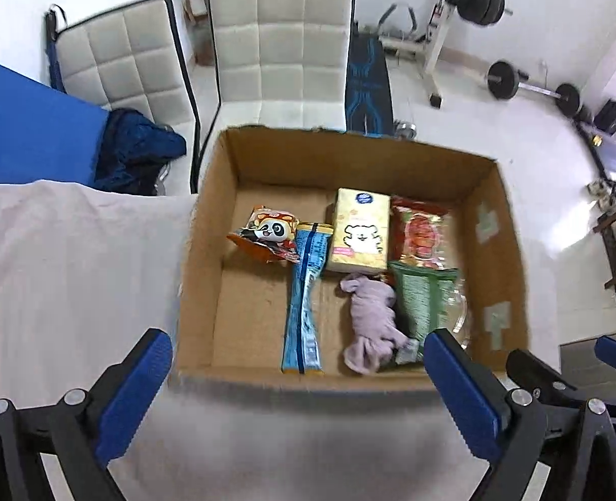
1. please estimate depth for the surface at (504, 187)
0.302 m
2. What's the depth of the surface at (55, 120) in this frame?
0.533 m
3. Please determine how far apart the surface at (243, 462) and the surface at (504, 187) are.
0.423 m
4. Which object, the surface at (253, 96) or the surface at (243, 462), has more distance to the camera?
The surface at (253, 96)
5. Give the depth of the surface at (226, 160) relative to the camera.
0.334 m
6. how about the surface at (409, 275), is it farther than 0.7 m from the camera
No
7. How far off is the surface at (226, 160) from the surface at (409, 275)?
0.239 m
